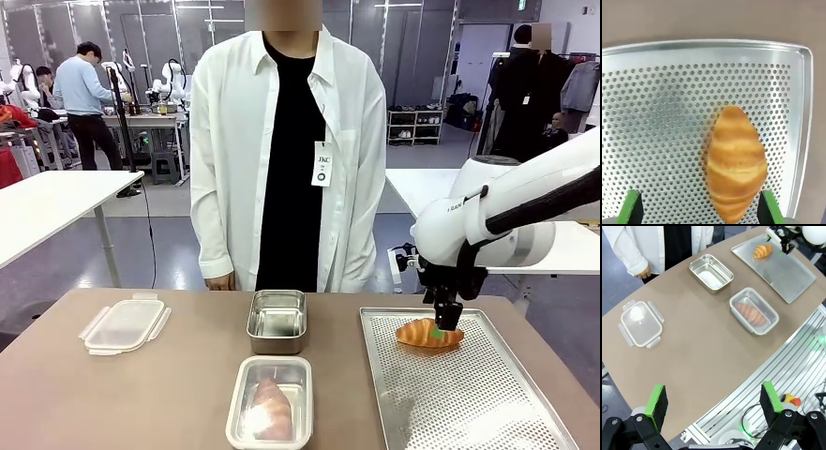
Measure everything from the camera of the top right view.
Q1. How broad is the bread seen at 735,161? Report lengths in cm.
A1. 6.7

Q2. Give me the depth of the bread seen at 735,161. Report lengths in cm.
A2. 20.3

